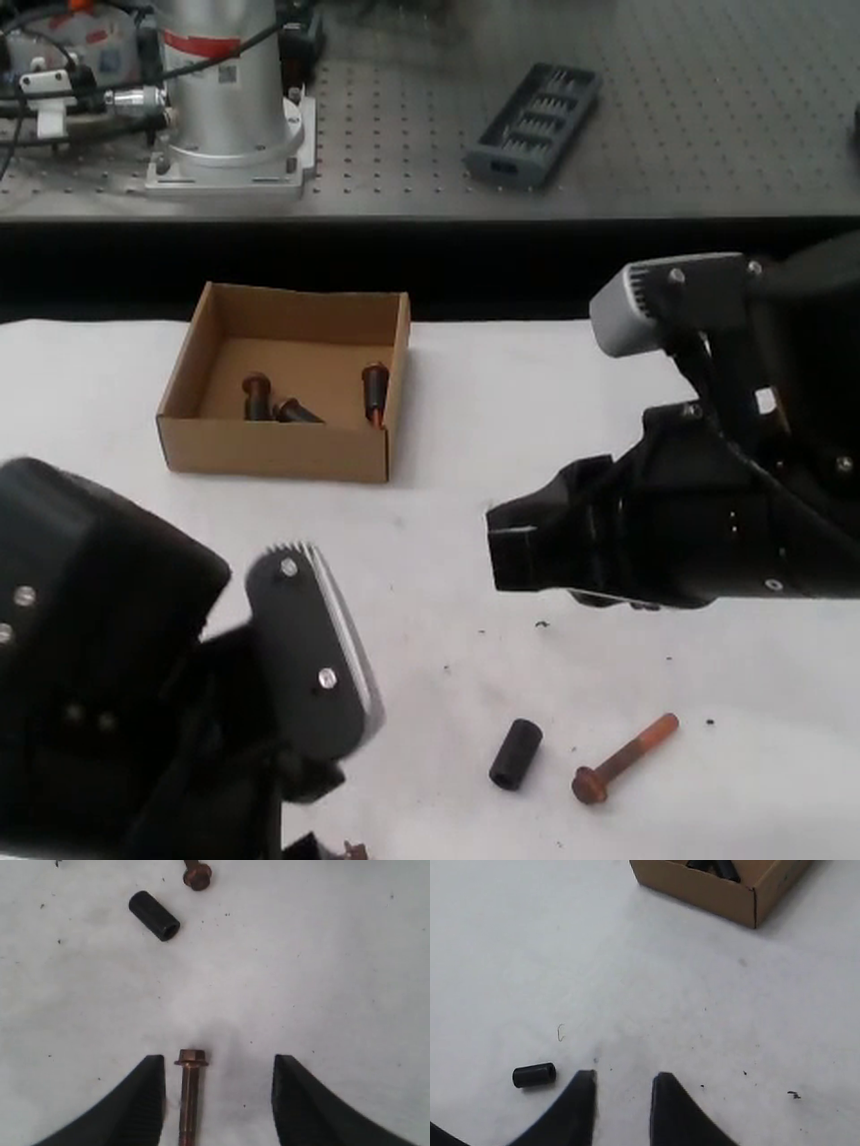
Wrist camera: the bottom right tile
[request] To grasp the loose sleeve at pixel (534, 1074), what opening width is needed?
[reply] Just about 1.9 cm.
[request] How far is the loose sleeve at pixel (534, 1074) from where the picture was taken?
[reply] The depth is 32.5 cm.
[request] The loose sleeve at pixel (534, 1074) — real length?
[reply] About 3.8 cm.
